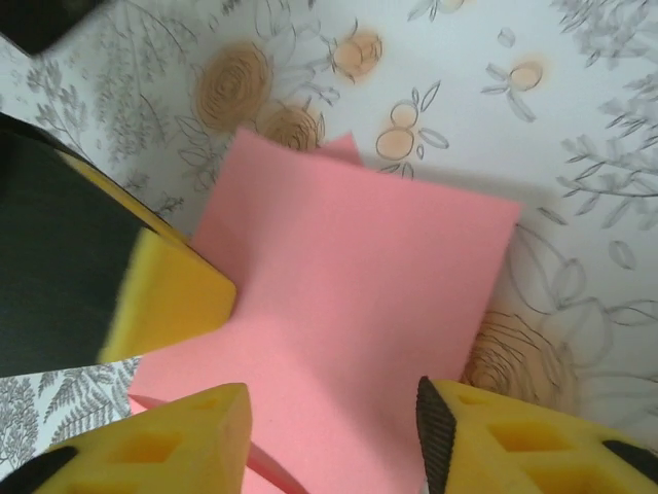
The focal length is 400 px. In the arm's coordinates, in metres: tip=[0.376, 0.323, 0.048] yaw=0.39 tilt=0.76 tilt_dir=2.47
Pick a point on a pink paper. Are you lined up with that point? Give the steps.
Pink paper: pixel (364, 270)
Going straight down, the gripper lands at: (373, 385)
Offset right in the picture ≈ -0.001 m
Offset up in the picture ≈ 0.034 m
Picture right, in the arm's axes = (cos(yaw), sin(yaw)) = (cos(0.39), sin(0.39)) = (0.925, 0.380)
Picture up, in the arm's axes = (-sin(yaw), cos(yaw)) = (-0.380, 0.925)
Move = offset right · picture right + offset up · picture up = -0.001 · (0.925, 0.380) + 0.034 · (-0.380, 0.925) = (-0.014, 0.031) m
Goal = tip + move = (0.376, 0.323) + (-0.014, 0.031) = (0.362, 0.354) m
Distance to move = √((-0.014)² + 0.031²) = 0.034 m
Lined up (within 0.02 m)? 0.034 ≥ 0.02, so no
